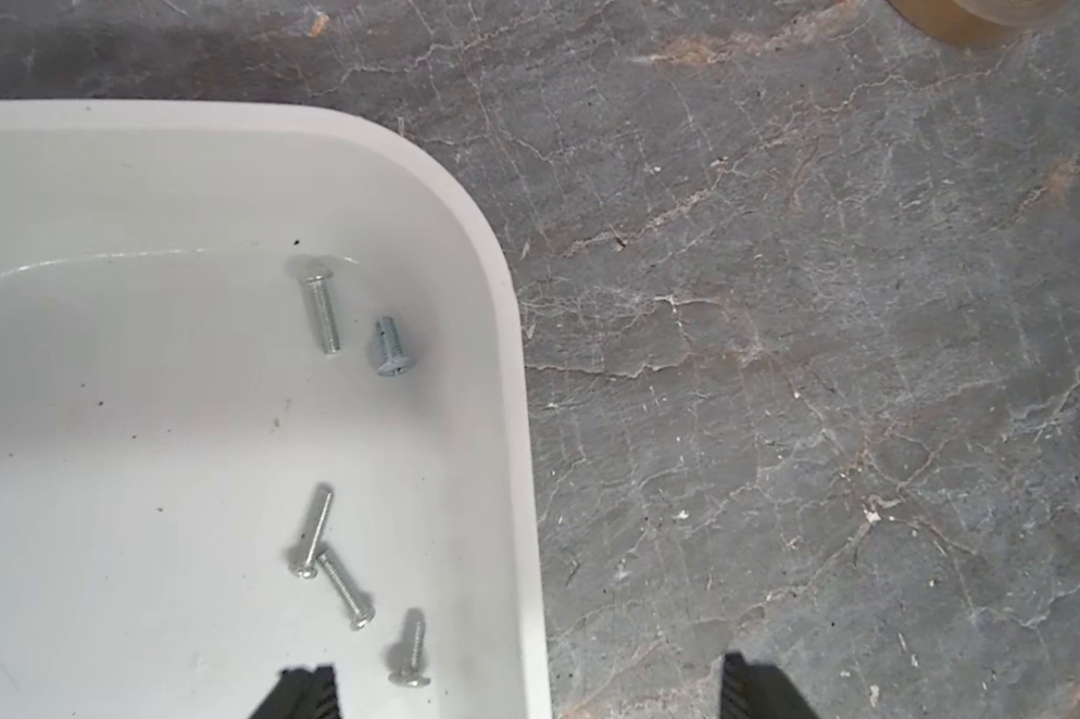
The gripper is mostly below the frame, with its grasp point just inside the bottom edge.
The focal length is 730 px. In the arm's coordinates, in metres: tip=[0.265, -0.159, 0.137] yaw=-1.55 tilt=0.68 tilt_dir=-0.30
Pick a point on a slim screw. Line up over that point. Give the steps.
Slim screw: pixel (411, 678)
Where the gripper would land: (414, 564)
Error right in the image ≈ -0.001 m
Error up in the image ≈ -0.028 m
Image right, in the arm's axes = (cos(yaw), sin(yaw)) = (cos(-1.55), sin(-1.55)) = (0.021, -1.000)
Image up, in the arm's axes = (-sin(yaw), cos(yaw)) = (1.000, 0.021)
Move = error right · image right + error up · image up = -0.001 · (0.021, -1.000) + (-0.028) · (1.000, 0.021) = (-0.028, 0.000) m
New position = tip + move = (0.265, -0.159) + (-0.028, 0.000) = (0.237, -0.159) m
Distance to move = √((-0.028)² + 0.000²) = 0.028 m
Lined up before moving (within 0.02 m)? 0.028 ≥ 0.02, so no
